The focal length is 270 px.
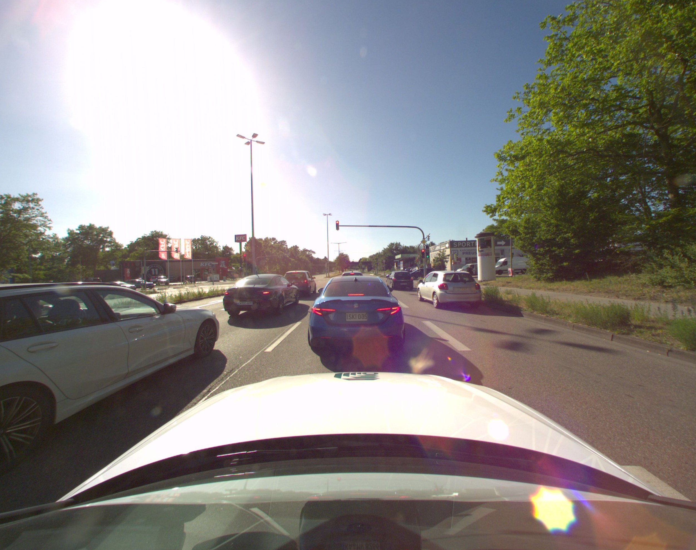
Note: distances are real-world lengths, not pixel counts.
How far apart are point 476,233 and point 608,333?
18.2m

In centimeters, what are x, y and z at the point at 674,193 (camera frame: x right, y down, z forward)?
(1406, -347, 1133)

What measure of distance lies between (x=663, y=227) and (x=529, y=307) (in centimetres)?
853

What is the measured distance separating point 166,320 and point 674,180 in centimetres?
1869

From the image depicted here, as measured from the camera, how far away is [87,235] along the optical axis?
254ft

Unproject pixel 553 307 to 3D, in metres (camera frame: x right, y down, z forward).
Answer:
(6.44, 0.99, 8.36)

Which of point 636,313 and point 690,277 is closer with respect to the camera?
point 636,313

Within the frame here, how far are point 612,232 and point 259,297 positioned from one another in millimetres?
16799

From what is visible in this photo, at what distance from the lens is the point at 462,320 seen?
317 inches

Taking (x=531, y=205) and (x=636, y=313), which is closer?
(x=636, y=313)

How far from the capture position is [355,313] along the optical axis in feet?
15.1

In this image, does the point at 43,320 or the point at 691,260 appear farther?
the point at 691,260

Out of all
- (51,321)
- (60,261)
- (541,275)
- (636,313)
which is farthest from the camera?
(60,261)

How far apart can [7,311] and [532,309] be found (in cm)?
1098

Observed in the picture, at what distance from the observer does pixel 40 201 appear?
72.3 feet

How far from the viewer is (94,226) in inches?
3171

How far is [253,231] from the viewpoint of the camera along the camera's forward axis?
26228 millimetres

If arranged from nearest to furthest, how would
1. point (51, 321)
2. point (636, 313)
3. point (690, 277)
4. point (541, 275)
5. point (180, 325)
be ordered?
point (51, 321) → point (180, 325) → point (636, 313) → point (690, 277) → point (541, 275)

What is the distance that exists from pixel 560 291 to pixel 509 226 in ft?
20.3

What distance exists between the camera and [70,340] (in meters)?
2.70

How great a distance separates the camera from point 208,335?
5141 mm

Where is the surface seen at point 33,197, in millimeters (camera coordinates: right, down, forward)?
(-25225, -6184, 22038)

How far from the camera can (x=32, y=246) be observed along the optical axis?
2168 centimetres
